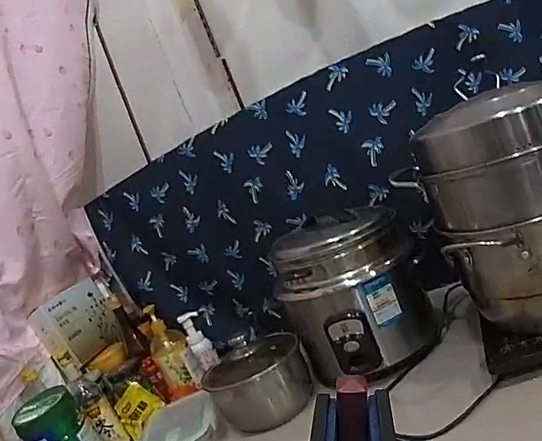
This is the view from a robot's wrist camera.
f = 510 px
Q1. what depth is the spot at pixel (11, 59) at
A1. 104.7 cm

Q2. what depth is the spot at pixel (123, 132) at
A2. 127.3 cm

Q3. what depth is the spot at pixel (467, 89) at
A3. 89.8 cm

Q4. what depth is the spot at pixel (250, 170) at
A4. 107.4 cm

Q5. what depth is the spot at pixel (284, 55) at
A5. 110.8 cm

